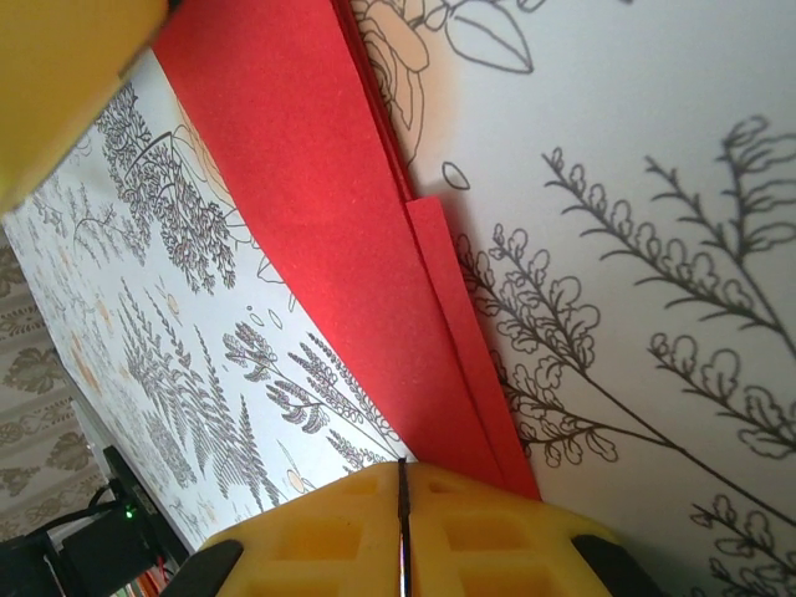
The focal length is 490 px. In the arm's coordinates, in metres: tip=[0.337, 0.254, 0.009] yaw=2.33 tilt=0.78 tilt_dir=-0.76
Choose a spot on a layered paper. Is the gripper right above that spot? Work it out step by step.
Layered paper: at (323, 187)
Spot straight below the gripper: (415, 477)
Error right in the image ≈ -0.016 m
Error up in the image ≈ 0.054 m
Image right, in the arm's axes = (cos(yaw), sin(yaw)) = (cos(2.33), sin(2.33)) = (-0.688, 0.725)
Image up, in the arm's axes = (-sin(yaw), cos(yaw)) = (-0.725, -0.688)
Move = error right × image right + error up × image up = -0.016 × (-0.688, 0.725) + 0.054 × (-0.725, -0.688) = (-0.028, -0.049) m
New position = tip + move = (0.337, 0.254) + (-0.028, -0.049) = (0.309, 0.205) m
Distance to move = √((-0.028)² + (-0.049)²) = 0.056 m
Lined up (within 0.02 m)? 0.056 ≥ 0.02, so no
